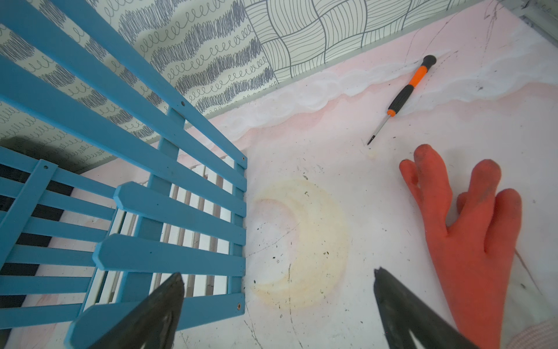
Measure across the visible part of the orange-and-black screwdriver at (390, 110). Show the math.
True size: about 14.1 cm
Opposite edges: (366, 143), (433, 55)
Size in the image = sqrt((433 - 366)^2 + (143 - 55)^2) = 111 px
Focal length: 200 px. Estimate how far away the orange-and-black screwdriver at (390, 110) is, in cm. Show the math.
Distance = focal length * true size / size in the image = 200 * 14.1 / 111 = 25.4 cm
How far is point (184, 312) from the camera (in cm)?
16.5
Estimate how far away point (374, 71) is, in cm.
30.9
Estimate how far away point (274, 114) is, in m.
0.357
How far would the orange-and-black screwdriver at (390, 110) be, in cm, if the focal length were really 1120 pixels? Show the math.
Distance = focal length * true size / size in the image = 1120 * 14.1 / 111 = 142.3 cm
